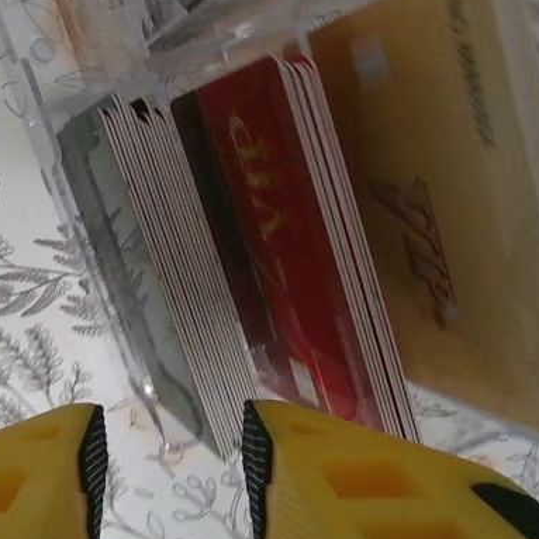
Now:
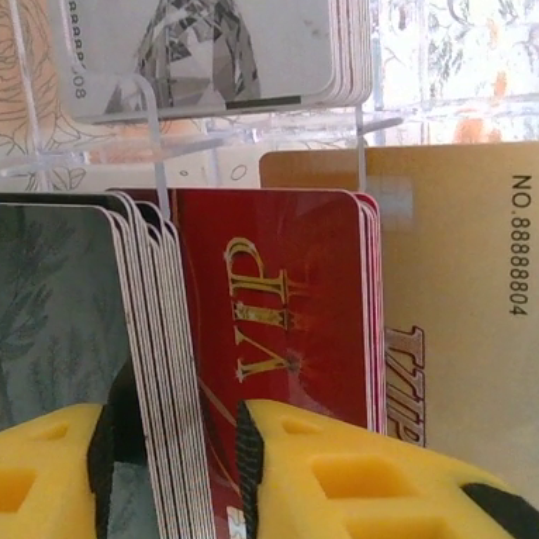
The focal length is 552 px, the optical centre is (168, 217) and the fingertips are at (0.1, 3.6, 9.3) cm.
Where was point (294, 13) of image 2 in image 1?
out of view
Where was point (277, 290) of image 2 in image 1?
[262, 155]
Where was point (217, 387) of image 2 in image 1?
[255, 246]
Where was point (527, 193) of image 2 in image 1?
[461, 17]
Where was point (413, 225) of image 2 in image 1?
[389, 78]
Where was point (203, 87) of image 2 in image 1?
[171, 1]
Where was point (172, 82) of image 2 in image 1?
[159, 3]
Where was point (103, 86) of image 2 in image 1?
[136, 21]
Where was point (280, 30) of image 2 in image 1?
out of view
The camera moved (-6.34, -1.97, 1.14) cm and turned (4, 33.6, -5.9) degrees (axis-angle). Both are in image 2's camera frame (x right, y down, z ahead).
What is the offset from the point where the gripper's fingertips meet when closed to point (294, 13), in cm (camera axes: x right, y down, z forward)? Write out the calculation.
In image 1: out of view, so can't triangulate
Estimated depth ≈ 7.5 cm
Right of the camera = (x - centre x) · depth / focal length = (294 - 168) · 7.5 / 552 = 1.7 cm
Down from the camera = (y - centre y) · depth / focal length = (13 - 217) · 7.5 / 552 = -2.8 cm
From the fingertips = (right, down, depth) - fingertips = (1.7, -2.8, 7.5) - (0.1, 3.6, 9.3) = (1.6, -6.4, -1.8) cm
Would closing now pinch that exact spot? no
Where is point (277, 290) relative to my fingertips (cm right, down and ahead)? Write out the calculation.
In image 1: (262, 155)
Lens distortion: small
Without the rotation = (262, 155) rotated by (-4, -33.6, 5.9) degrees = (-72, 184)
Shift in x = -72 - 277 = -349 px
Pixels from centre = -72 - 168 = -240 px
Depth = (focal length · move right - pixels from centre · move ahead) / shift = (552 · (-6.34) - (-240) · 1.14) / (-349) = (-3499.68 - (-273.6)) / (-349) = -3226.08 / (-349) = 9.2 cm
Right of the camera = (x - centre x) · depth / focal length = (277 - 168) · 9.2 / 552 = 1.8 cm
Down from the camera = (y - centre y) · depth / focal length = (290 - 217) · 9.2 / 552 = 1.2 cm
From the fingertips = (right, down, depth) - fingertips = (1.8, 1.2, 9.2) - (0.1, 3.6, 9.3) = (1.7, -2.4, -0.1) cm
Would closing now pinch that exact spot? no
